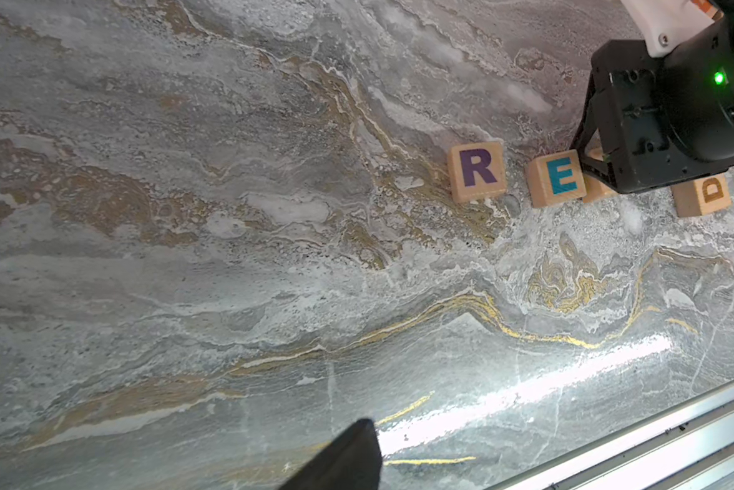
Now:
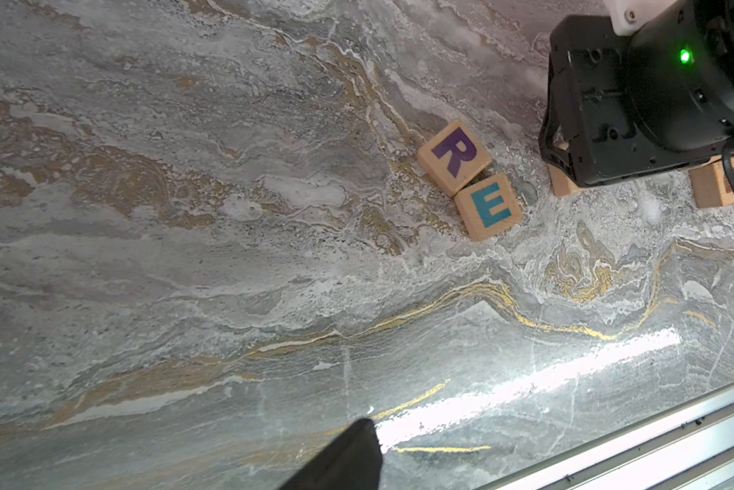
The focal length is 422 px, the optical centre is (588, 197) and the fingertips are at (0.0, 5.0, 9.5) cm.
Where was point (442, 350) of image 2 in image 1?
[426, 362]
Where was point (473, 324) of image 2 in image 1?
[457, 336]
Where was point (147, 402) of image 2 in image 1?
[128, 422]
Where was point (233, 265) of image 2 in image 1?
[216, 282]
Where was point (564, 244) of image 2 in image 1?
[547, 255]
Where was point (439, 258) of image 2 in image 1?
[422, 271]
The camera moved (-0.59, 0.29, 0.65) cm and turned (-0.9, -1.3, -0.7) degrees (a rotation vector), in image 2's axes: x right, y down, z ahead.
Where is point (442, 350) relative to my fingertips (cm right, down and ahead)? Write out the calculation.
In image 1: (426, 362)
Lens distortion: small
Corrected for the turn = (426, 362) rotated by (0.9, 1.3, 0.7) degrees = (436, 351)
Shift in x = 436 - 442 = -6 px, too small to triangulate
Estimated depth ≈ 25.1 cm
Right of the camera ≈ -8.7 cm
Down from the camera ≈ 8.5 cm
From the fingertips = (right, down, depth) - fingertips = (-8.7, 8.5, 25.1) - (0.0, 5.0, 9.5) = (-8.7, 3.5, 15.6) cm
Between the fingers? no
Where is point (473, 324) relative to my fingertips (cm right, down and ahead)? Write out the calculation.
In image 1: (457, 336)
Lens distortion: small
Corrected for the turn = (457, 336) rotated by (0.9, 1.3, 0.7) degrees = (466, 326)
Shift in x = 466 - 473 = -7 px, too small to triangulate
Estimated depth ≈ 25.8 cm
Right of the camera ≈ -7.0 cm
Down from the camera ≈ 7.3 cm
From the fingertips = (right, down, depth) - fingertips = (-7.0, 7.3, 25.8) - (0.0, 5.0, 9.5) = (-7.0, 2.3, 16.3) cm
Between the fingers? no
